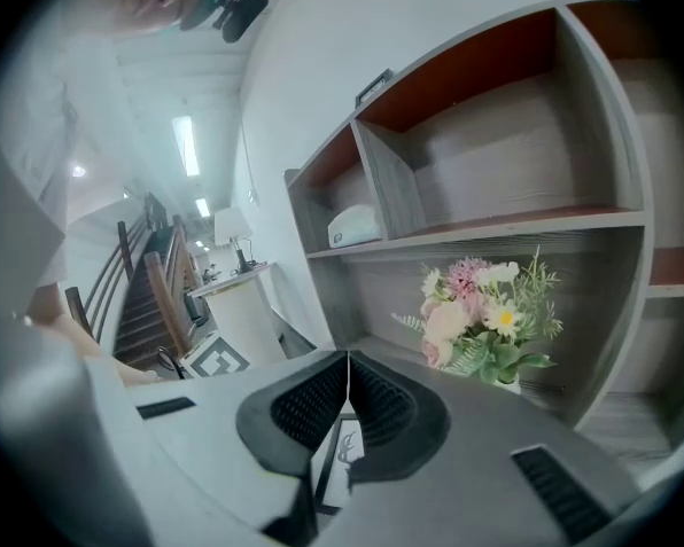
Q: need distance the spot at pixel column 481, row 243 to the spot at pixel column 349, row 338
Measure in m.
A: 0.506 meters
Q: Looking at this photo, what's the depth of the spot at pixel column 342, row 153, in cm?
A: 33.1 centimeters
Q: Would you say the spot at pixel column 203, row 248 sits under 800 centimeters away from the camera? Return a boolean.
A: True
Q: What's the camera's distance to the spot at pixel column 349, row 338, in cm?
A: 60.2 centimeters
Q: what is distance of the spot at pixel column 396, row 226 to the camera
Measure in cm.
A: 26.2 centimeters
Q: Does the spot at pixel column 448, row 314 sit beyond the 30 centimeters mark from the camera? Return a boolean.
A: False
